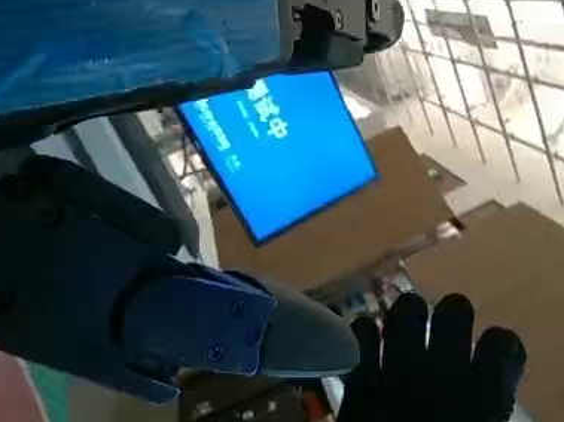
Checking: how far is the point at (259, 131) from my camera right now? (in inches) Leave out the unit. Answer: 51.5
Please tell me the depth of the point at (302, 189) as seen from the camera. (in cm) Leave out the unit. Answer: 138.9
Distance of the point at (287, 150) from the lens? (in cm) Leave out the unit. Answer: 134.9
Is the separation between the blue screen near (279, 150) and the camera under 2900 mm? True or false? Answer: true
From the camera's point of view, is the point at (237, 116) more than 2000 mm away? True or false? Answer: false
